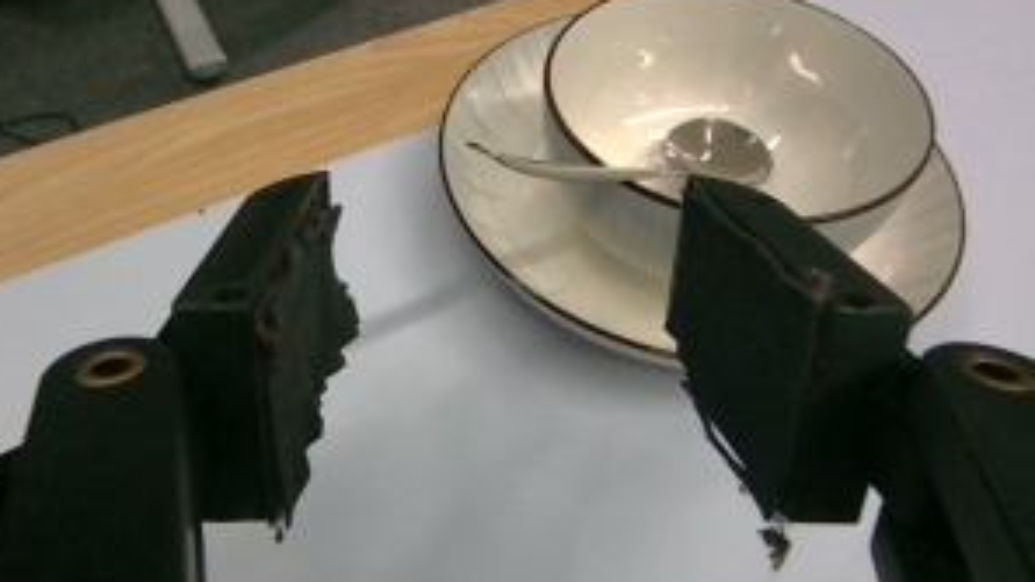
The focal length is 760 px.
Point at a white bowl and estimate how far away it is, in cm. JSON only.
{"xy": [677, 54], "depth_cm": 27.3}
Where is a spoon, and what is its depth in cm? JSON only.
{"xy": [709, 148], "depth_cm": 27.1}
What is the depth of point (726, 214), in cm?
9.3
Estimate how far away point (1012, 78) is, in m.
0.353
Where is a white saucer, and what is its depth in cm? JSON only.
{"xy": [587, 287], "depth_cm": 25.8}
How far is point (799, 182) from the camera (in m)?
0.252
